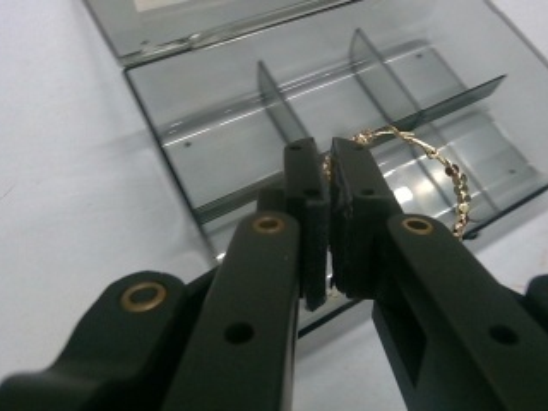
From the lens, the surface at 134,297 is about 6.5 cm away.
The camera is separated from the surface at 531,244 by 18.1 cm.
In the real scene, the surface at 521,107 and the surface at 427,252 are separated by 19.9 cm, point to point.
